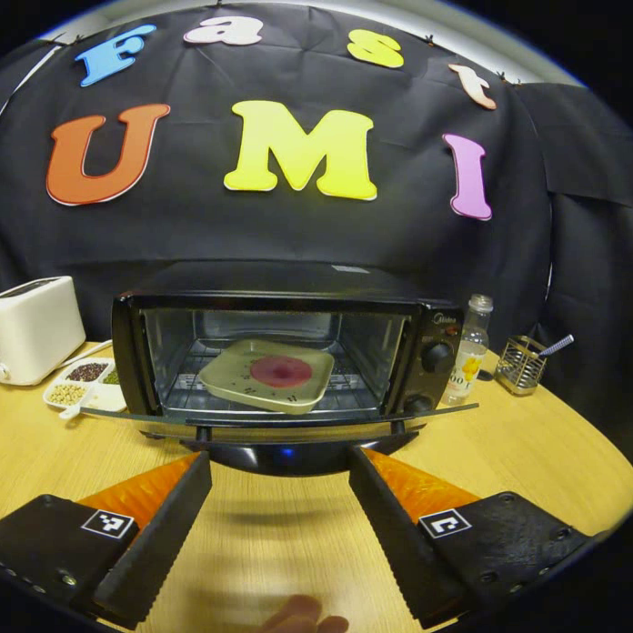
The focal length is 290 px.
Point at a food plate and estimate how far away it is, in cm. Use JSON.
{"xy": [269, 376], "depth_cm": 32.9}
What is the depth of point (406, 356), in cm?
25.6
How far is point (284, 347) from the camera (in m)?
0.41
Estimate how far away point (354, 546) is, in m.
0.17
